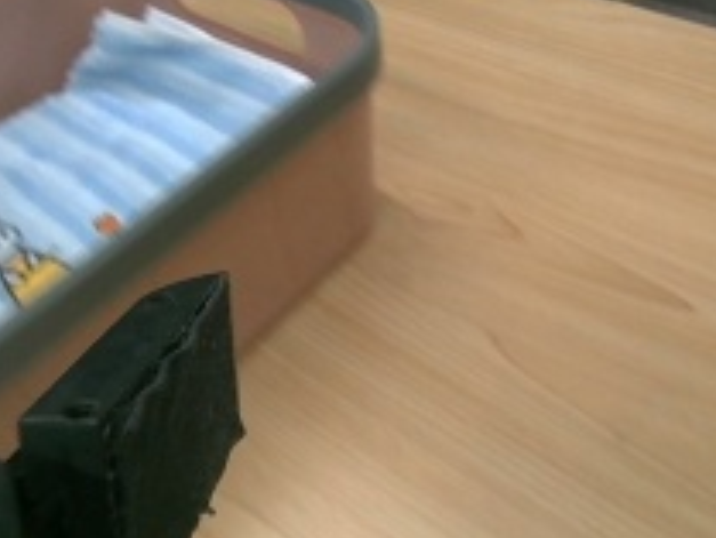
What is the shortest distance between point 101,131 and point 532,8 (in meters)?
0.238

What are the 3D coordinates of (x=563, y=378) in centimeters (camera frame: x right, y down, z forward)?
(7.1, 3.8, 25.0)

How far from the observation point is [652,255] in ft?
0.922

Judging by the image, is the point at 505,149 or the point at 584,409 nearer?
the point at 584,409

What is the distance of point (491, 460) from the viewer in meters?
0.234

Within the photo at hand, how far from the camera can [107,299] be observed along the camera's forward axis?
19.7cm

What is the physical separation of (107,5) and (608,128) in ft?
0.782

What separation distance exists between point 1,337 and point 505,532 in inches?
5.72

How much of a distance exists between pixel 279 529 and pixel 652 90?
0.865 ft

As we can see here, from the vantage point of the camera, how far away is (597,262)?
0.925ft

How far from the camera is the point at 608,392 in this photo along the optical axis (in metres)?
0.244

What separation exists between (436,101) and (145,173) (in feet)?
0.461

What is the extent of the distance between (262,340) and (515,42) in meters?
0.219

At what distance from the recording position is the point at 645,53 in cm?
37.1

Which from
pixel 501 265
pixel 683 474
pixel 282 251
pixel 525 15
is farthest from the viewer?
pixel 525 15

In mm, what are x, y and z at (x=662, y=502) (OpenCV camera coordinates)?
(92, 71, 217)

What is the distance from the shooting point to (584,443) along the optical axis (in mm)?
233

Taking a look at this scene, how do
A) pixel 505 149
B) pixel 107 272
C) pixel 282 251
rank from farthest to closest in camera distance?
pixel 505 149
pixel 282 251
pixel 107 272

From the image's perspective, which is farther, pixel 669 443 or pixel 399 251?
pixel 399 251

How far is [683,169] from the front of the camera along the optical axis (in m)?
0.311

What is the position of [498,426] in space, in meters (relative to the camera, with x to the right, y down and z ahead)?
(0.047, 0.052, 0.241)

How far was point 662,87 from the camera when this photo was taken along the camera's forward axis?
1.150 feet

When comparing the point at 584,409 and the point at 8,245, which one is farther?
the point at 8,245
